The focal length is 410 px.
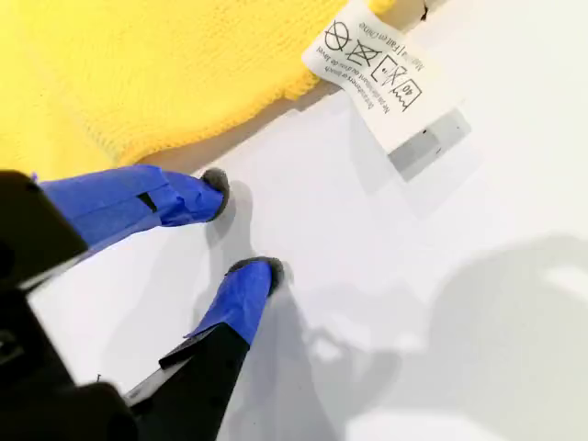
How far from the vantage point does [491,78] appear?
126 millimetres

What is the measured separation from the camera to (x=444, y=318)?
136 millimetres

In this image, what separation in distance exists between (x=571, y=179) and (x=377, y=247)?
0.060 m

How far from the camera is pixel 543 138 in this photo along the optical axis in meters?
0.124

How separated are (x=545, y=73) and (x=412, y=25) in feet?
0.138

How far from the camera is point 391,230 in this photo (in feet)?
0.456

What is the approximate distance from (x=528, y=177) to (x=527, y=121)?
0.055ft

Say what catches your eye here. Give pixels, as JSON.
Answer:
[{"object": "label", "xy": [372, 57]}]

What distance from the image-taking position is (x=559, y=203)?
0.124m

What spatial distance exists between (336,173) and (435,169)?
32 millimetres

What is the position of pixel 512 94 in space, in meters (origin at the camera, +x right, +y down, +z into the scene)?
(0.064, -0.038, 0.125)

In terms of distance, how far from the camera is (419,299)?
0.138 m

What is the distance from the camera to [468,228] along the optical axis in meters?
0.132

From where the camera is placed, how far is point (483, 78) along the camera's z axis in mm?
127

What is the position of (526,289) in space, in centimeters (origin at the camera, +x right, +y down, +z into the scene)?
(7.1, 2.2, 12.9)
